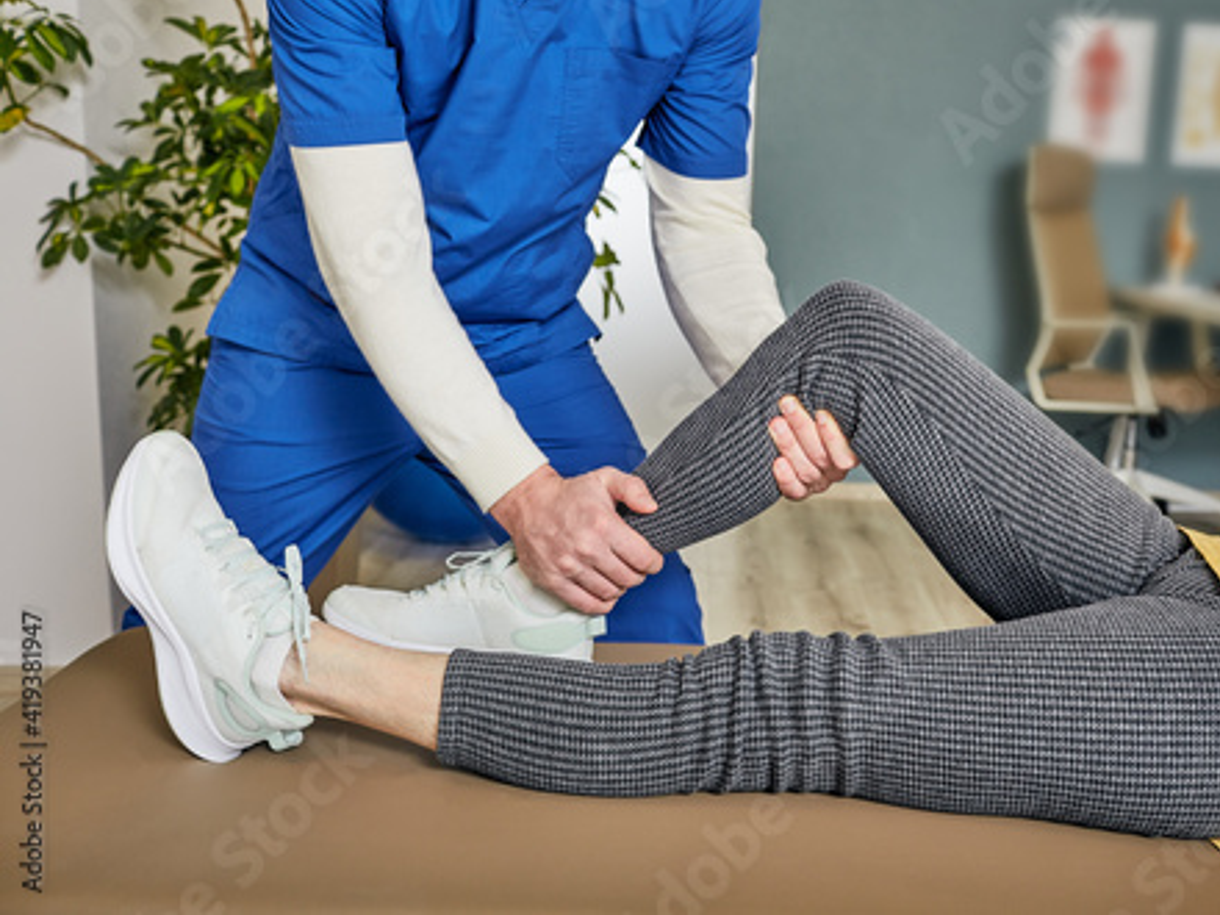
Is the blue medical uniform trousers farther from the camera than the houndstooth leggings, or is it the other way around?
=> the blue medical uniform trousers
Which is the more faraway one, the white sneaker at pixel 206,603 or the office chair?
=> the office chair
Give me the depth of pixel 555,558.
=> 1.72 meters
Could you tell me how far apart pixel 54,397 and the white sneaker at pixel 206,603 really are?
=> 1.14 meters
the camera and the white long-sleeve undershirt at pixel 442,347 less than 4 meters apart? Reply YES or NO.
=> YES
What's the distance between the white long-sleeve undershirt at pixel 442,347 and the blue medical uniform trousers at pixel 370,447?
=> 0.30 meters
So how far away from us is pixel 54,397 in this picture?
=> 2.65 meters
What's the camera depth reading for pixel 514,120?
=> 1.90 meters
